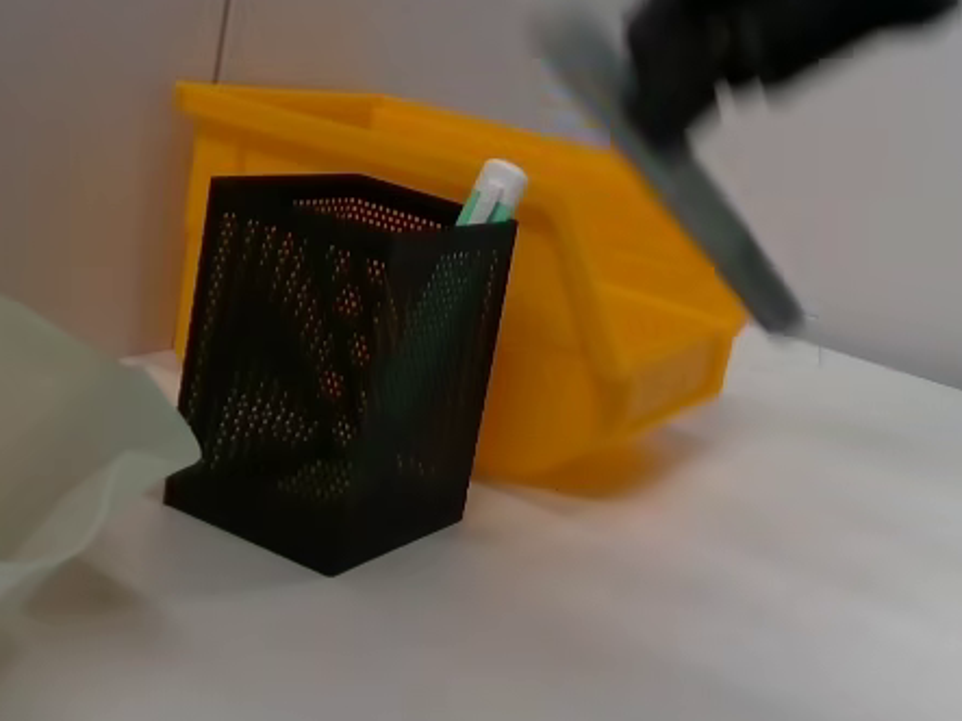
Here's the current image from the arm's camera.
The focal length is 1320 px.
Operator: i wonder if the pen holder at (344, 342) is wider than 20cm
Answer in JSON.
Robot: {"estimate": false}
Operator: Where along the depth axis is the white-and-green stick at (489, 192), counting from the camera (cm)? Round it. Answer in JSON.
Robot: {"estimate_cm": 44}
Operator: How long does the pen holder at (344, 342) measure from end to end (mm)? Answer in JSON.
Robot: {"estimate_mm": 138}
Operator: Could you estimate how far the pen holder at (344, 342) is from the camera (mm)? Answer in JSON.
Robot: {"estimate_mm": 400}
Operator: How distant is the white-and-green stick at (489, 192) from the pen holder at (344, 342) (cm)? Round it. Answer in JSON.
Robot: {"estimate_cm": 7}
